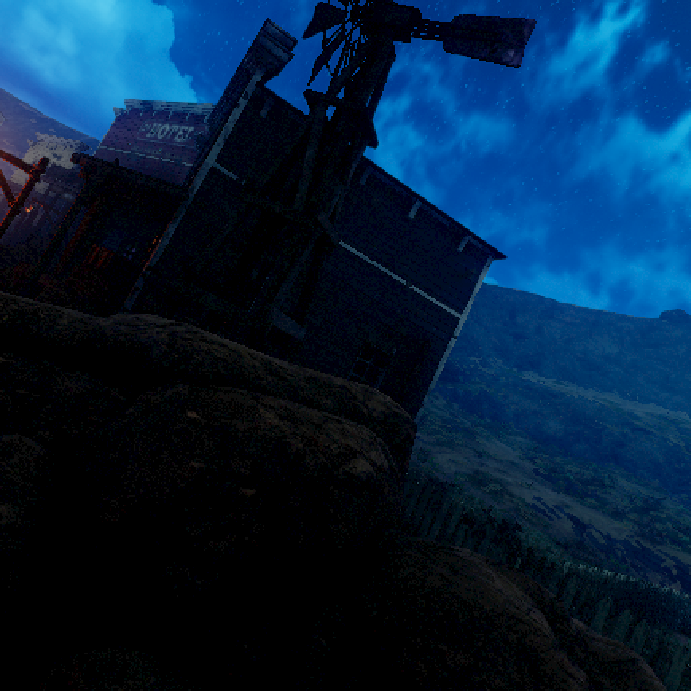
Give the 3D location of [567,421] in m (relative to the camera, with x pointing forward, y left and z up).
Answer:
(49.46, -20.49, -6.65)

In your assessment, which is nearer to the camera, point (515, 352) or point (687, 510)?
point (687, 510)

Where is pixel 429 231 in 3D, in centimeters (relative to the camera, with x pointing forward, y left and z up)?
(1356, -224, 311)

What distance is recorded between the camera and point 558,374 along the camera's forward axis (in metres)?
63.7

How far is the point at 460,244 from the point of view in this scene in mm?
13906

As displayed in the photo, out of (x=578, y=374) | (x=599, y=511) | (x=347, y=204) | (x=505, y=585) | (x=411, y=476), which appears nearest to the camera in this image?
(x=505, y=585)

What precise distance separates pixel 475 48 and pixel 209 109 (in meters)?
25.9

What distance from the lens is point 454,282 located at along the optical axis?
14113 millimetres

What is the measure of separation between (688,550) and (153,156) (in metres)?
36.2

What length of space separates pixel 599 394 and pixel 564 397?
340 inches

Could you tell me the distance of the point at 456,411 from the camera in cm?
4674

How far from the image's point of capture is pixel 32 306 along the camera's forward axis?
2.19 meters

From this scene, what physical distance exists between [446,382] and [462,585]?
51902mm

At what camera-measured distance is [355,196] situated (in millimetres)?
12564

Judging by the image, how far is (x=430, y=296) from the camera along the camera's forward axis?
45.5 ft

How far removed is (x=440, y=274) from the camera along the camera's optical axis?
13.9 metres

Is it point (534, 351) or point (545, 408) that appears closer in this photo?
point (545, 408)

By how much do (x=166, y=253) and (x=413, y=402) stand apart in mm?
7455

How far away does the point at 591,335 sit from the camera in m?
70.2

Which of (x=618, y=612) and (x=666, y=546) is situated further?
(x=666, y=546)

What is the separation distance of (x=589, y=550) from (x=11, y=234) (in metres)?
33.7

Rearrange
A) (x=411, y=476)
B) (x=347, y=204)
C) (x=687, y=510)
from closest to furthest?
(x=411, y=476) → (x=347, y=204) → (x=687, y=510)

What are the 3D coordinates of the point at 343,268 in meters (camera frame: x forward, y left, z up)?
(12.70, 0.06, 2.00)
